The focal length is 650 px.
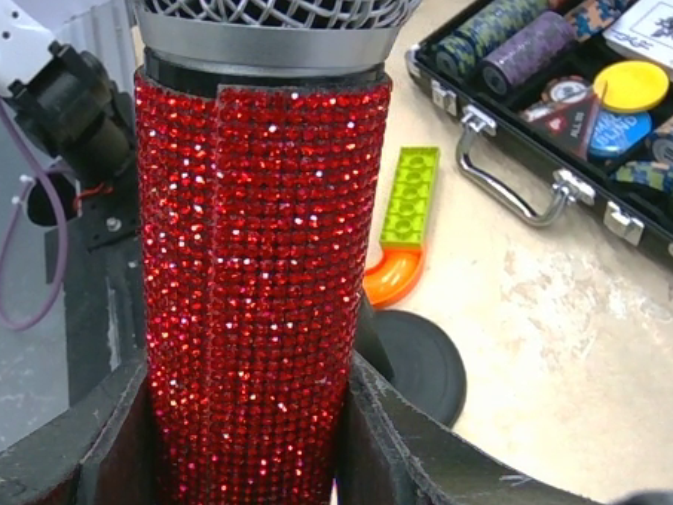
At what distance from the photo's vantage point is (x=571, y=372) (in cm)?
44.6

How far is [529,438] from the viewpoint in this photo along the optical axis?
429 mm

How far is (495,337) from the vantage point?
47.1cm

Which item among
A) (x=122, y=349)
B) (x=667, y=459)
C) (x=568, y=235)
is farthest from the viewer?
(x=122, y=349)

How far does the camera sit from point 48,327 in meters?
0.564

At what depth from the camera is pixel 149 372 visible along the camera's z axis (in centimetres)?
11.1

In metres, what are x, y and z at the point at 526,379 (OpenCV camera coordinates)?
(0.127, 0.086, 0.451)

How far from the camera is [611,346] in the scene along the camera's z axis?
0.449 meters

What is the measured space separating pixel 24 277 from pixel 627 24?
0.577 meters

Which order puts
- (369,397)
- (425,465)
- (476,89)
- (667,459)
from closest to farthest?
(425,465)
(369,397)
(667,459)
(476,89)

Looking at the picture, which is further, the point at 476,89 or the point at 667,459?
the point at 476,89

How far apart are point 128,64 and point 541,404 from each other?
0.570 m

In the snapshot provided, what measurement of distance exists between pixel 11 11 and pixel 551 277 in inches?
18.28

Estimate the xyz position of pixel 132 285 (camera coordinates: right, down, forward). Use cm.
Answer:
(-18.5, 3.0, 56.6)

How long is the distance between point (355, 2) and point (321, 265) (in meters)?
0.035

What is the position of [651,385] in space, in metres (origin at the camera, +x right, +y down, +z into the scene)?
(0.198, 0.085, 0.431)

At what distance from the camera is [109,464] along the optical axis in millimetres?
83

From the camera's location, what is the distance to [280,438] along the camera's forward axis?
4.07 inches

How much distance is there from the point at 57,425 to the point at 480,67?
523 mm

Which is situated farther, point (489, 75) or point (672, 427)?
point (489, 75)

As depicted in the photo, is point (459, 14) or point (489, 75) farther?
point (459, 14)

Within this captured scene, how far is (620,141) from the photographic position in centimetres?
51.0
